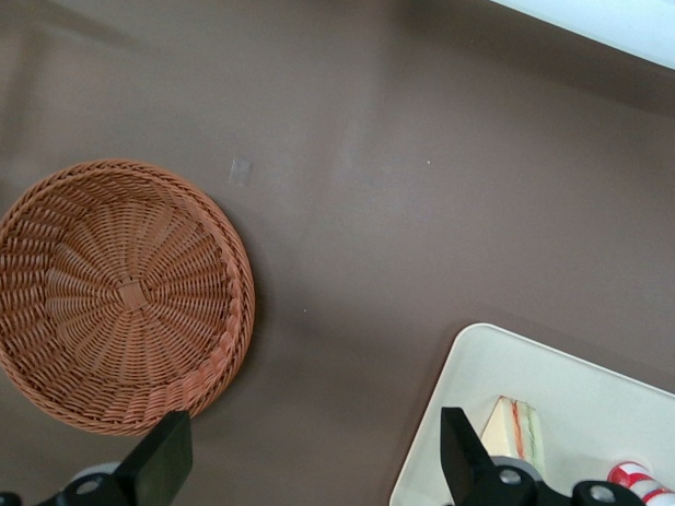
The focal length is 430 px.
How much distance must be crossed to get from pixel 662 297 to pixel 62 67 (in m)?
0.75

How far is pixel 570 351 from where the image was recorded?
485 mm

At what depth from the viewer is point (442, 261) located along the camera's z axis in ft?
1.60

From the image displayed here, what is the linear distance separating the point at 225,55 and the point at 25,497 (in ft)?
1.92

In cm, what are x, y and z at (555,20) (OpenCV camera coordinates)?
(24.4, -26.2, 47.3)

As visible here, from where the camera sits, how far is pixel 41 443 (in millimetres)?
515

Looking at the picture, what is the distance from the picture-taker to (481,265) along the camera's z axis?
1.599 feet

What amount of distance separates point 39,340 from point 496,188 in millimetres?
550

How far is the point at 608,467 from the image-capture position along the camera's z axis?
48.3 centimetres

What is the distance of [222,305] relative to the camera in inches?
19.16

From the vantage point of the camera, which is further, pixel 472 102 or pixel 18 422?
pixel 18 422

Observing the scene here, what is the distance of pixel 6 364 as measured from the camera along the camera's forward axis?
0.46 m

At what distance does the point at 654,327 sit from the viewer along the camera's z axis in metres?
0.48

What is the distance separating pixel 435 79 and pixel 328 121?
132 mm

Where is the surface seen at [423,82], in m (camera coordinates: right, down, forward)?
(0.099, -0.195, 0.486)
